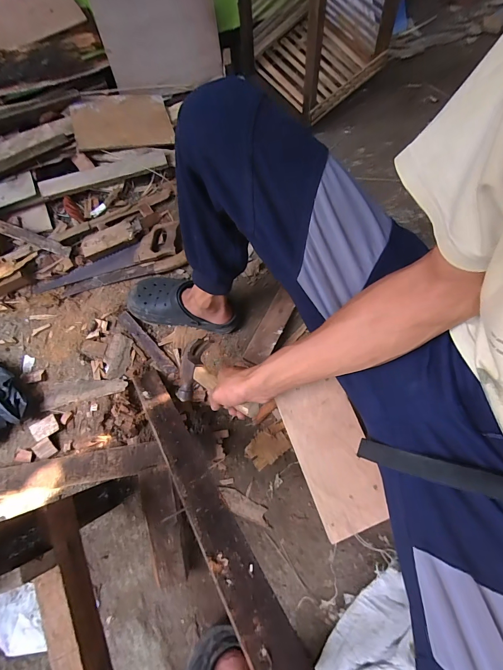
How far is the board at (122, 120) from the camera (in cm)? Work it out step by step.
Edge pixels: (72, 125), (170, 119)
Physical size ~ 27.6 cm
Size in the image = sqrt((170 - 72)**2 + (125 - 119)**2) = 98 px
Focal length ~ 320 px
Depth = focal length * physical size / size in the image = 320 * 27.6 / 98 = 90.1 cm
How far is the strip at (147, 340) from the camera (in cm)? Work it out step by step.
Edge pixels: (120, 313), (173, 376)
Physical size ~ 20.6 cm
Size in the image = sqrt((173 - 120)**2 + (376 - 313)**2) = 82 px
Depth = focal length * physical size / size in the image = 320 * 20.6 / 82 = 80.4 cm
